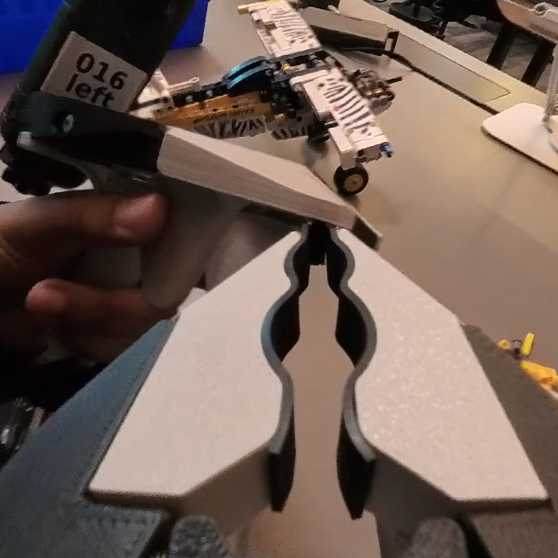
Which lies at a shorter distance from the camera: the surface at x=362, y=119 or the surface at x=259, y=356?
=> That's the surface at x=259, y=356.
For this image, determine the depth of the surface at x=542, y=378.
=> About 293 mm.
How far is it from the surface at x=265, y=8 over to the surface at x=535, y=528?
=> I get 493 mm.
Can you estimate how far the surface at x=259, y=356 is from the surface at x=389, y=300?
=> About 31 mm apart.
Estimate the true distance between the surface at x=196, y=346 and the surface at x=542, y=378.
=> Around 280 mm, point to point.
